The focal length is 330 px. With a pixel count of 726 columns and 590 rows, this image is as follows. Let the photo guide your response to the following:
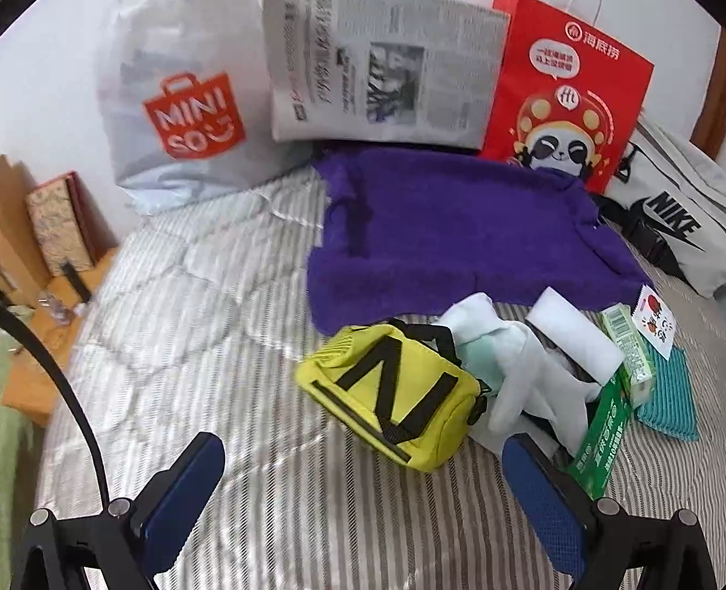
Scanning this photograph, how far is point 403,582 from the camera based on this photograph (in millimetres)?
132

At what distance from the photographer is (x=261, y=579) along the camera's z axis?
12.8 centimetres

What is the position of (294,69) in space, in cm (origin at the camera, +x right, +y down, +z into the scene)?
(-7.1, -24.1, 28.7)

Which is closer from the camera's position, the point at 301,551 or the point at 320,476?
the point at 301,551

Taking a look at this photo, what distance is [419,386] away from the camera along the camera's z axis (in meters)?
0.20

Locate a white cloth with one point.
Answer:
(527, 376)

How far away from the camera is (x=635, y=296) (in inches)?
10.42

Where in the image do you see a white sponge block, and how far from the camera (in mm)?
(576, 327), 201 mm

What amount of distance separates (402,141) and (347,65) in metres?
0.12

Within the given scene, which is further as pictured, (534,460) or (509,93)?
(509,93)

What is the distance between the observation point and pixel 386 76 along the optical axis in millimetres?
321

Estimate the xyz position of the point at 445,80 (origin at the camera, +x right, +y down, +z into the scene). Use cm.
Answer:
(9.5, -25.6, 32.5)

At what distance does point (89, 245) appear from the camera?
0.52 meters

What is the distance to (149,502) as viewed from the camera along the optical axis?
5.9cm

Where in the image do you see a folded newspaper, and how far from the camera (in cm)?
(381, 67), 31.3 cm

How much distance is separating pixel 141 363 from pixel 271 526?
161mm

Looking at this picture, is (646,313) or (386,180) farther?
(386,180)

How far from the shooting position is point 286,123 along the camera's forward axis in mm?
289

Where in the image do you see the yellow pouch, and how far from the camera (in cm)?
(397, 392), 19.4 cm

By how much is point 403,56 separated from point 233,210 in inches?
10.20

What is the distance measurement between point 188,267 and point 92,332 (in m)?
0.11

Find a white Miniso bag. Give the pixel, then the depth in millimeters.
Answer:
(175, 100), 232 millimeters
